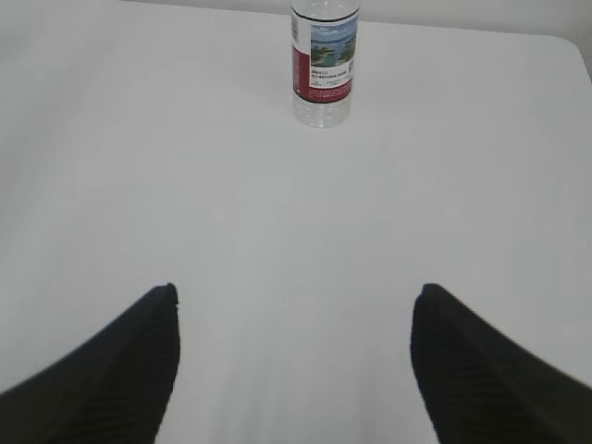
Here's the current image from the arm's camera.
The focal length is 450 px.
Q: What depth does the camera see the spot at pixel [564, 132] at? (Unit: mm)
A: Looks like 482 millimeters.
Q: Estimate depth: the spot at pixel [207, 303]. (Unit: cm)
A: I'd estimate 36.3 centimeters.
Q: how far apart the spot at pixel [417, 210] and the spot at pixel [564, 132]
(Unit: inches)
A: Straight line: 7.8 inches.
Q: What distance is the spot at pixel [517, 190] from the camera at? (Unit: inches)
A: 17.1 inches.
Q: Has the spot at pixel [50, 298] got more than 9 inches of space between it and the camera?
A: Yes
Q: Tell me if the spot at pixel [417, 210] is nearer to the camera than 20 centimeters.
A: No
